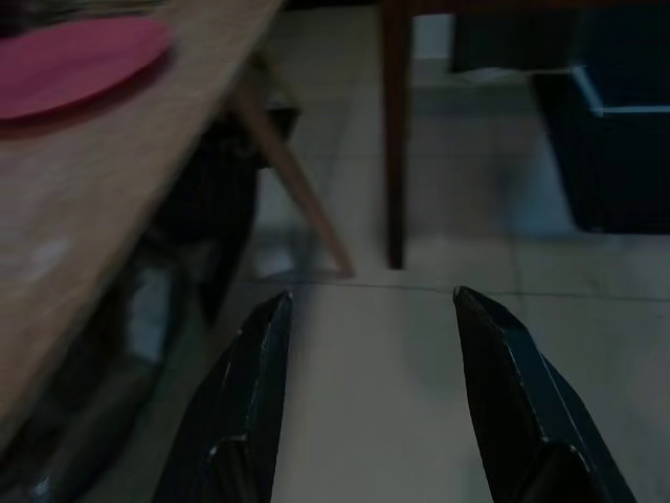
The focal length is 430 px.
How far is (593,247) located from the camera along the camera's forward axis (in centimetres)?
100.2

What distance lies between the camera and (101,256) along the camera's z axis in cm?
23.3

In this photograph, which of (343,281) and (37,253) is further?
(343,281)

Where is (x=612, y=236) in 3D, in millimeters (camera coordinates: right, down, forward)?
(646, -25, 1019)

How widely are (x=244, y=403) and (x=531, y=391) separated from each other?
1.91 inches

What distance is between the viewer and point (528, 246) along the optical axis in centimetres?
103.1

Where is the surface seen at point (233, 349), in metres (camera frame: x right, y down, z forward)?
(-0.022, 0.021, 0.087)

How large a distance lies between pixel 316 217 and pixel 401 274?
0.956 ft

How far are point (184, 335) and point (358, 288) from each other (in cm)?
48.3

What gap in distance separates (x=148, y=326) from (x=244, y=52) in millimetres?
353

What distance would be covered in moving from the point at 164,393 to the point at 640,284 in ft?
3.103

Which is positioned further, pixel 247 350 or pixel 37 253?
pixel 37 253

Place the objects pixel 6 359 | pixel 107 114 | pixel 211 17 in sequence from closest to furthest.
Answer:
1. pixel 6 359
2. pixel 107 114
3. pixel 211 17

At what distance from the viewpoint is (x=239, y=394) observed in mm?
74

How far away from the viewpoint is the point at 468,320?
102 millimetres

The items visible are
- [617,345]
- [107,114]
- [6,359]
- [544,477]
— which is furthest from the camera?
[617,345]

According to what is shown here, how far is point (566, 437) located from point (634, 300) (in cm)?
100.9

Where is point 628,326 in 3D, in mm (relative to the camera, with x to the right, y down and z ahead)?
(571, 158, 851)

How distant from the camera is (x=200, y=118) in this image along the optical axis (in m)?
0.310

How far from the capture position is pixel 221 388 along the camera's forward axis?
0.253 ft

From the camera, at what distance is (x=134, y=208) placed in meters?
0.253

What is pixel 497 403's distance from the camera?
80 millimetres

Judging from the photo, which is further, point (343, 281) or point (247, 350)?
point (343, 281)
